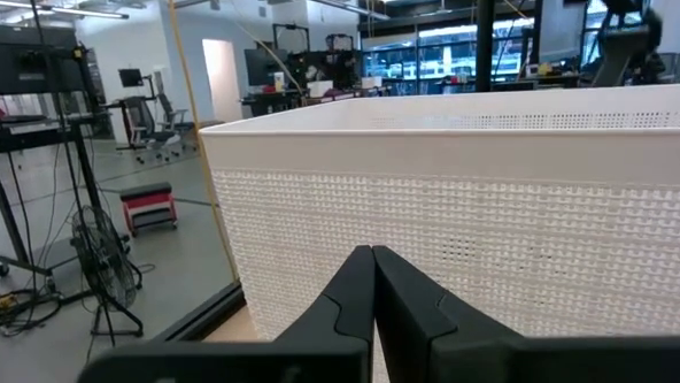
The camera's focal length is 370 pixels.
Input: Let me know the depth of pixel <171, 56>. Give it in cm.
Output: About 511.3 centimeters.
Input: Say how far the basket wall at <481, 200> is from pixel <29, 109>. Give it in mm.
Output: About 2621 millimeters.
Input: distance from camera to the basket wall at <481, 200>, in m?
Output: About 0.182 meters.
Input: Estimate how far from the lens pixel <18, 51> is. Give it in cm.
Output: About 184.4 centimeters.
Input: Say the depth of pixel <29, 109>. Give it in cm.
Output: About 202.6 centimeters.
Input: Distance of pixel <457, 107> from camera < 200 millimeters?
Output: No.
